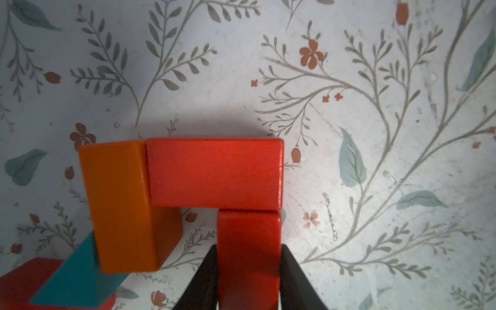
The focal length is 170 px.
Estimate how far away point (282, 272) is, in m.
0.083
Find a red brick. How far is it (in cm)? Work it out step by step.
Position in the image: (215, 171)
Endpoints: (148, 175), (283, 175)
Apparent size = 283 − 148 = 135 px
Actual size ≈ 5.9 cm
Distance from the camera = focal length × actual size ÷ apparent size = 170 × 5.9 ÷ 135 = 7.4 cm
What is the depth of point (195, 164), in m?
0.075
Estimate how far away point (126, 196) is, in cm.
7.8
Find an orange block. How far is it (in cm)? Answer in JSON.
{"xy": [118, 201], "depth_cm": 7.9}
